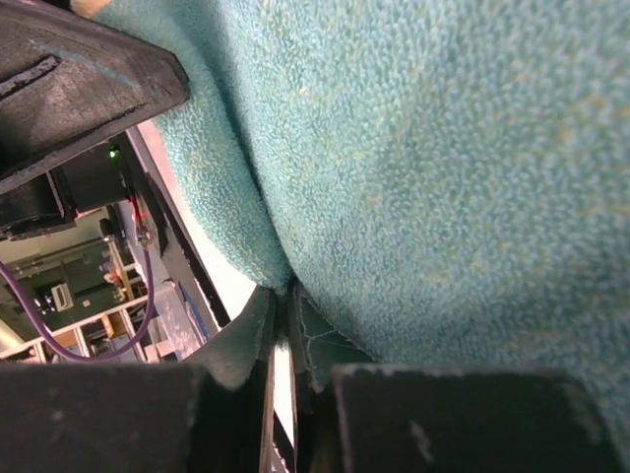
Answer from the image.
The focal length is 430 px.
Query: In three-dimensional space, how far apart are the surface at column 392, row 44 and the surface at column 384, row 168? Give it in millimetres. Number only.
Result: 23
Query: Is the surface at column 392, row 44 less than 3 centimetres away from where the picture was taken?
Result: No
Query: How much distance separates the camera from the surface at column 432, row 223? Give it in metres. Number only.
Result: 0.083
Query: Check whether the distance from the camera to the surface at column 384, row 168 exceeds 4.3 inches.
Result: No
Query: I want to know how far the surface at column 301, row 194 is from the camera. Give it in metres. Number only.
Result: 0.112
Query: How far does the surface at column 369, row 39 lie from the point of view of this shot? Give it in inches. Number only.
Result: 3.1
